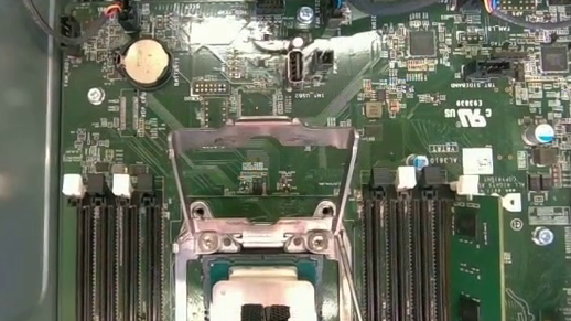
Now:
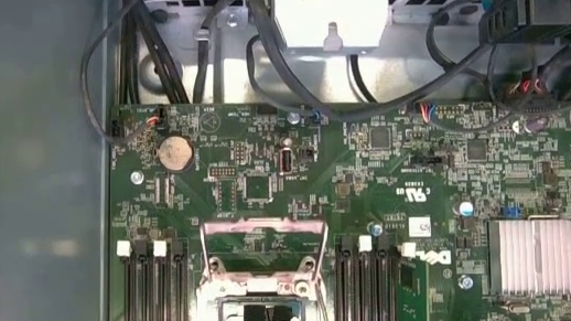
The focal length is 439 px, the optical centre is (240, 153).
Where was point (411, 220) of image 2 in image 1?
[466, 152]
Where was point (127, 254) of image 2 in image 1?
[77, 193]
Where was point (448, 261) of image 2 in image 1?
[517, 208]
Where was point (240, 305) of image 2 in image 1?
[233, 266]
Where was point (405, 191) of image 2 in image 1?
[456, 113]
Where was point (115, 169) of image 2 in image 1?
[67, 86]
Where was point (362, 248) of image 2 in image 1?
[401, 184]
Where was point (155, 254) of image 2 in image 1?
[116, 192]
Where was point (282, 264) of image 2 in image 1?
[291, 210]
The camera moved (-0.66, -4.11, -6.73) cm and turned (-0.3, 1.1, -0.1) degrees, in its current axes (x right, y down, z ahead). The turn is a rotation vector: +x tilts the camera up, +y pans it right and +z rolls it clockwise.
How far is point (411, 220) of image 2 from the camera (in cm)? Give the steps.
Same point in image 1: (466, 152)
Lens distortion: small
Corrected for the turn = (466, 152) rotated by (0.3, -1.1, 0.1) degrees = (455, 150)
Disparity in y = 150 - 220 = -70 px
Pixels from centre = 150 - 153 = -3 px
Depth = (focal length * move down - pixels from centre * move ahead) / disparity = (439 * (-4.11) - (-3) * (-6.73)) / (-70) = (-1804.29 - 20.19) / (-70) = -1824.48 / (-70) = 26.1 cm
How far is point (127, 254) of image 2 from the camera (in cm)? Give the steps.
Same point in image 1: (77, 193)
Lens distortion: small
Corrected for the turn = (77, 193) rotated by (0.3, -1.1, 0.1) degrees = (67, 191)
Disparity in y = 191 - 254 = -63 px
Pixels from centre = 191 - 153 = 38 px
Depth = (focal length * move down - pixels from centre * move ahead) / disparity = (439 * (-4.11) - 38 * (-6.73)) / (-63) = (-1804.29 - (-255.74)) / (-63) = -1548.55 / (-63) = 24.6 cm
